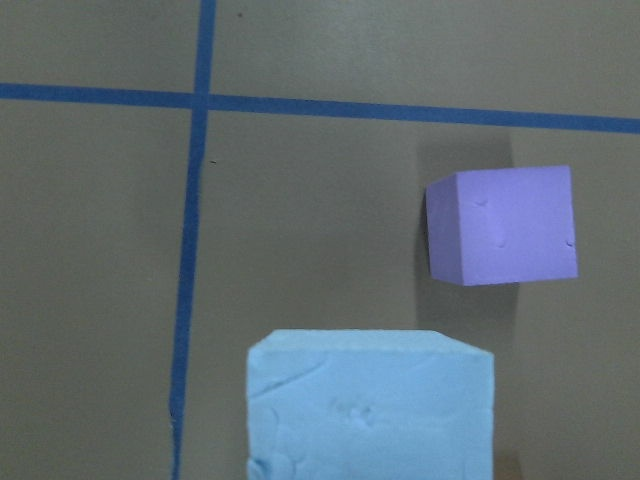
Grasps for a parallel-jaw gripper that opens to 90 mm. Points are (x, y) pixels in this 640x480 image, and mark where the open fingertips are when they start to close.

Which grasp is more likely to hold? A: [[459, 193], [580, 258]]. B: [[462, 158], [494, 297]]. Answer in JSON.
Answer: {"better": "B", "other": "finger_hits_object"}

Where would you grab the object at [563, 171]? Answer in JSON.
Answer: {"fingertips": [[486, 293], [499, 161]]}

